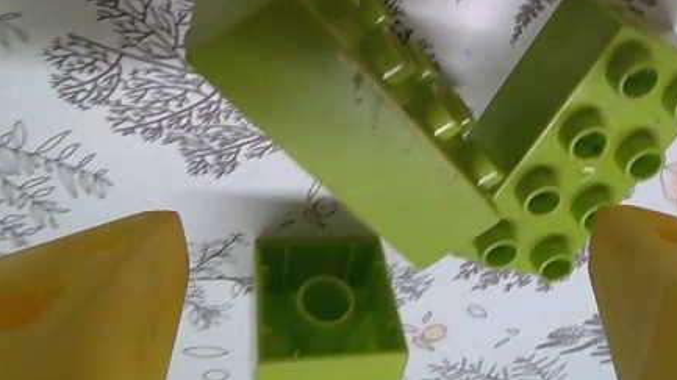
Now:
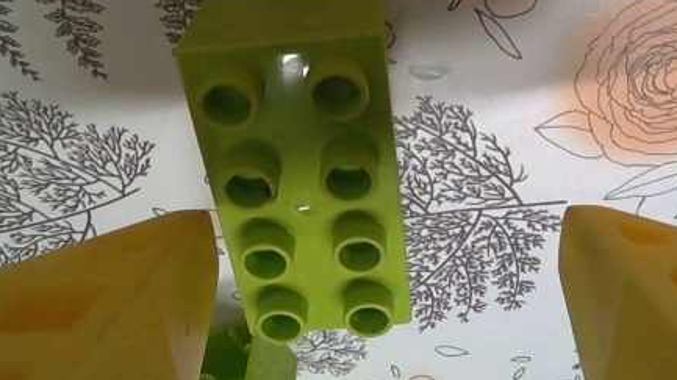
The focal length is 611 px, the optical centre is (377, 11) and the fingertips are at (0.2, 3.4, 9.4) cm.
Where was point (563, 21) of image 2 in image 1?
out of view
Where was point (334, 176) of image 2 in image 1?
[643, 159]
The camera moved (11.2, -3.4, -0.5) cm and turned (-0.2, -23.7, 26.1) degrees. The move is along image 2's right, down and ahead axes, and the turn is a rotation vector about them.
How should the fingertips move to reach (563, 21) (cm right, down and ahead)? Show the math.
In image 1: out of view, so can't triangulate
Depth by eye ~ 11.1 cm
Right of the camera = (x - centre x) * depth / focal length = (563 - 377) * 11.1 / 611 = 3.4 cm
Down from the camera = (y - centre y) * depth / focal length = (21 - 11) * 11.1 / 611 = 0.2 cm
Offset = (right, down, depth) - fingertips = (3.4, 0.2, 11.1) - (0.2, 3.4, 9.4) = (3.2, -3.2, 1.7) cm
Between the fingers? no
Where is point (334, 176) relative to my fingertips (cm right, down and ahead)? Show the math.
In image 1: (643, 159)
Lens distortion: small
With the camera's turn undone = (643, 159) rotated by (0.2, 23.7, -26.1) degrees = (1089, -41)
Parallax in x = 1089 - 334 = 755 px
Pixels from centre = 1089 - 377 = 712 px
Depth = (focal length * move right - pixels from centre * move ahead) / parallax = (611 * 11.2 - 712 * (-0.5)) / 755 = (6843.2 - (-356)) / 755 = 7199.2 / 755 = 9.5 cm
Right of the camera = (x - centre x) * depth / focal length = (334 - 377) * 9.5 / 611 = -0.7 cm
Down from the camera = (y - centre y) * depth / focal length = (176 - 11) * 9.5 / 611 = 2.6 cm
Offset = (right, down, depth) - fingertips = (-0.7, 2.6, 9.5) - (0.2, 3.4, 9.4) = (-0.9, -0.8, 0.1) cm
Between the fingers? maybe
